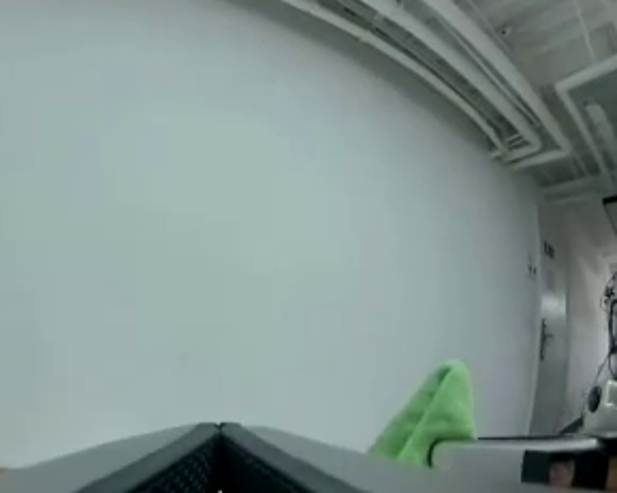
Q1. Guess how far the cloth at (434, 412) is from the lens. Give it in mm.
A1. 215 mm

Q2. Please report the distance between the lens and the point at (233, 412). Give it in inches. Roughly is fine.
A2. 37 in

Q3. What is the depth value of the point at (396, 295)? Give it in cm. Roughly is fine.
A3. 149 cm

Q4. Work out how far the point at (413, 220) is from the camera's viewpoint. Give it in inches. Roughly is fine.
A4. 66 in

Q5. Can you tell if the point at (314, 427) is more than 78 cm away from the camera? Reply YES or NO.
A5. YES

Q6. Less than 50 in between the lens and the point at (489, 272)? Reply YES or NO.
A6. NO

